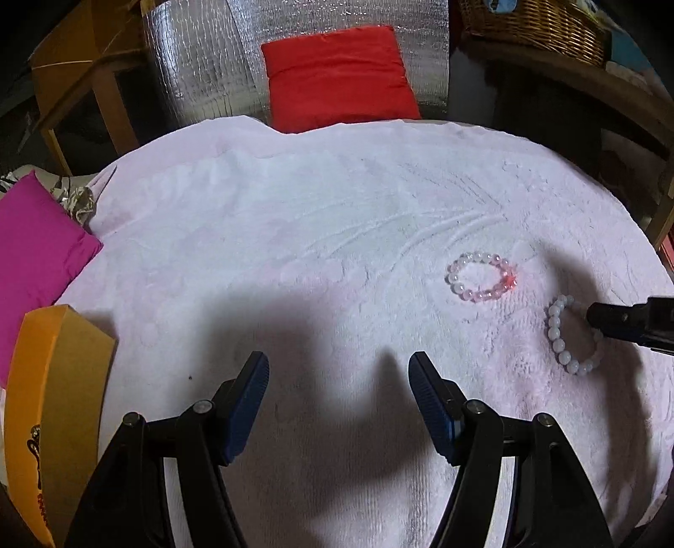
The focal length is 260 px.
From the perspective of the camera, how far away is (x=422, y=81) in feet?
2.091

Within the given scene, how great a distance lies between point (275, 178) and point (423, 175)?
0.613 feet

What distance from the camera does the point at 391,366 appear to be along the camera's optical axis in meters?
0.142

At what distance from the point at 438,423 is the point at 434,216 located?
0.190m

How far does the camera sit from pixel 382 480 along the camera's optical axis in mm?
103

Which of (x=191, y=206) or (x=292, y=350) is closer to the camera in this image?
(x=292, y=350)

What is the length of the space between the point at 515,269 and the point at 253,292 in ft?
0.681

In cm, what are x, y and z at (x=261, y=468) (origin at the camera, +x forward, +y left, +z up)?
(11.3, 4.1, -9.9)

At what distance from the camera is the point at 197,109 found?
26.06 inches

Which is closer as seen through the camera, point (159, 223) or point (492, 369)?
point (492, 369)

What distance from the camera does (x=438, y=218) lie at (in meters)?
0.215

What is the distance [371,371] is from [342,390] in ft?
0.066

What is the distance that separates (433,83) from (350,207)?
822mm

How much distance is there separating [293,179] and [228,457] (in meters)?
0.302

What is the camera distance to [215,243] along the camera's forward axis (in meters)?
0.238

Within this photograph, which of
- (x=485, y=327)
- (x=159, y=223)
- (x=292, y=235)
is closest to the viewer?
(x=485, y=327)

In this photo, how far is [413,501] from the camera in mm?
93

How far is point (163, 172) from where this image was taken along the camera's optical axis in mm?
375

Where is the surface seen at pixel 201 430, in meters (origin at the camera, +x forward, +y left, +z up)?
(0.061, 0.040, -0.042)

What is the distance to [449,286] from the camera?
6.63 inches

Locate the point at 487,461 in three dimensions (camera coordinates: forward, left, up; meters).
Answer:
(0.048, -0.040, -0.045)

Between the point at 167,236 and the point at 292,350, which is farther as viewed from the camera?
the point at 167,236

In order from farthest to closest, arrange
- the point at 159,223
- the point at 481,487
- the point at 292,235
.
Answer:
the point at 159,223
the point at 292,235
the point at 481,487
